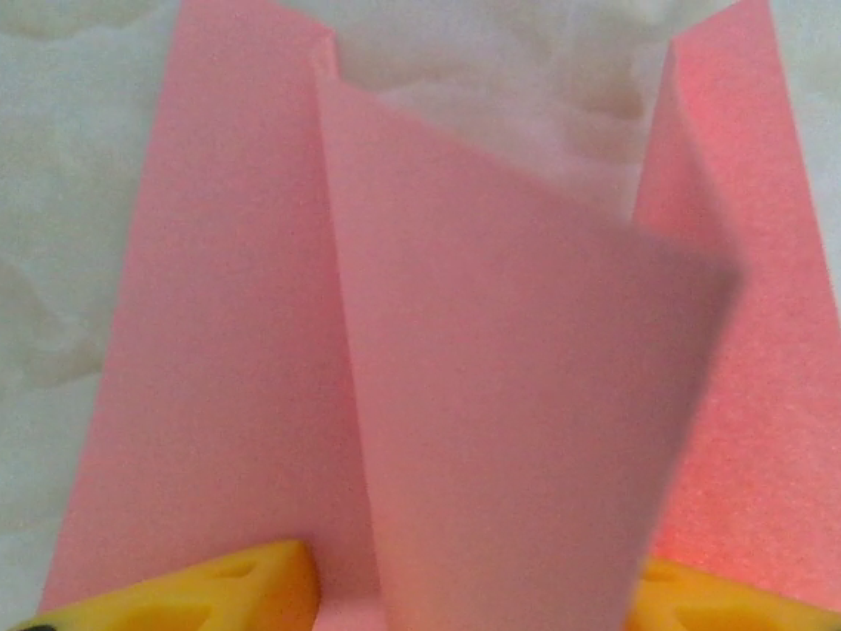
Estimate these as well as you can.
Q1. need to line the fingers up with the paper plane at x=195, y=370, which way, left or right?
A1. The answer is left.

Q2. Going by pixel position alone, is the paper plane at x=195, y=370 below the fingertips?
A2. No.

